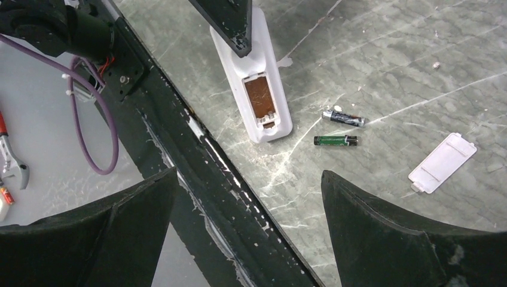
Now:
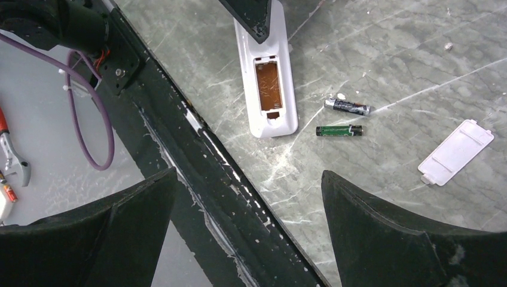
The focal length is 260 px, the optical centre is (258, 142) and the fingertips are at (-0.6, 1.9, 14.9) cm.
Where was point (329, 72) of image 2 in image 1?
[326, 85]
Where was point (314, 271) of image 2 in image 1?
[310, 274]
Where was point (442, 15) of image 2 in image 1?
[431, 37]
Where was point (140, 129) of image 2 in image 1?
[142, 135]
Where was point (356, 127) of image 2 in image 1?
[351, 137]
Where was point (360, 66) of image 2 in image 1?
[356, 81]
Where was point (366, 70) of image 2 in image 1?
[361, 84]
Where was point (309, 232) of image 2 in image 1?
[306, 236]
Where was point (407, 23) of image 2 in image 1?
[399, 42]
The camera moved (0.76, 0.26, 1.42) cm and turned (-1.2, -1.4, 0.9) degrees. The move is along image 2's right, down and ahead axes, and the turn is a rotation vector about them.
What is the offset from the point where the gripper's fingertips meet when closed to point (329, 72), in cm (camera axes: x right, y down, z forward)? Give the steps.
Match in image 1: (326, 85)
Lens distortion: small
With the camera's turn undone = (326, 85) rotated by (1.2, 1.4, -0.9) degrees = (332, 78)
Shift in y = 78 - 72 = 6 px, too small to triangulate
Depth by eye ≈ 25.9 cm
Right of the camera = (x - centre x) × depth / focal length = (329 - 258) × 25.9 / 260 = 7.1 cm
Down from the camera = (y - centre y) × depth / focal length = (72 - 142) × 25.9 / 260 = -7.0 cm
From the fingertips = (right, down, depth) - fingertips = (7.1, -7.0, 25.9) - (-0.6, 1.9, 14.9) = (7.7, -8.9, 11.0) cm
Between the fingers? no
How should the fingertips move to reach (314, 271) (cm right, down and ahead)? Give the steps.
Match in image 1: (310, 274)
Lens distortion: small
With the camera's turn undone = (310, 274) rotated by (1.2, 1.4, -0.9) degrees = (318, 267)
Shift in x = 318 - 314 = 4 px, too small to triangulate
Depth by eye ≈ 26.8 cm
Right of the camera = (x - centre x) × depth / focal length = (314 - 258) × 26.8 / 260 = 5.8 cm
Down from the camera = (y - centre y) × depth / focal length = (271 - 142) × 26.8 / 260 = 13.3 cm
From the fingertips = (right, down, depth) - fingertips = (5.8, 13.3, 26.8) - (-0.6, 1.9, 14.9) = (6.4, 11.4, 11.9) cm
Between the fingers? no
